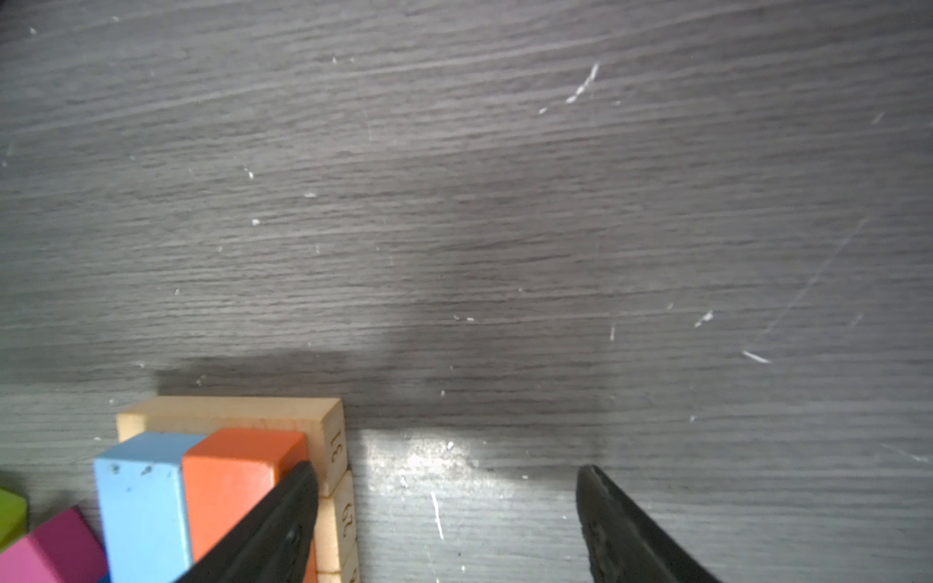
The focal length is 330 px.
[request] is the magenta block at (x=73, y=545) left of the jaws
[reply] yep
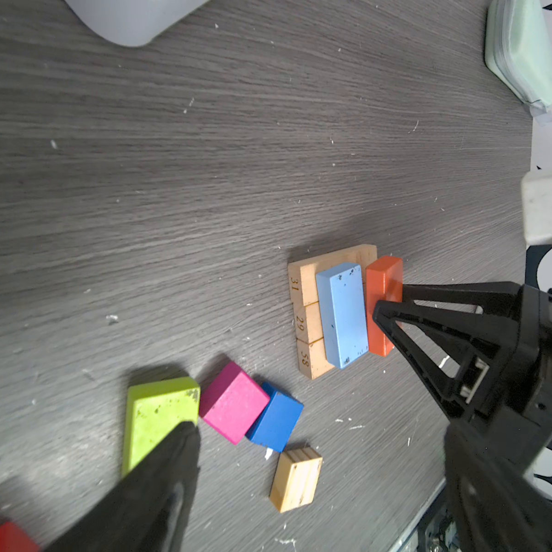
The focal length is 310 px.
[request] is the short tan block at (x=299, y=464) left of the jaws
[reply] yep
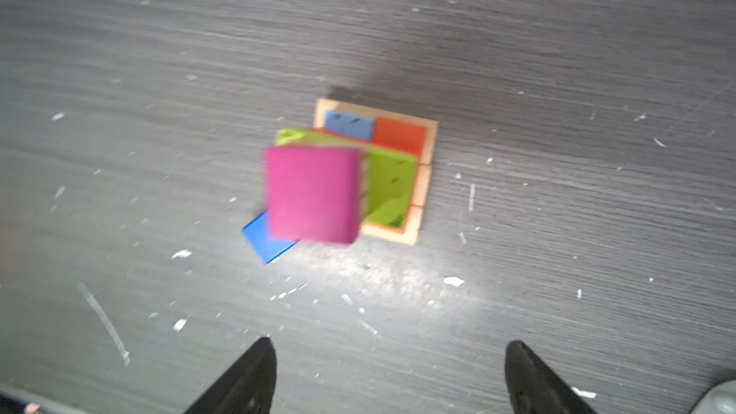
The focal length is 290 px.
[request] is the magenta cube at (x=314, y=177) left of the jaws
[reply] yep
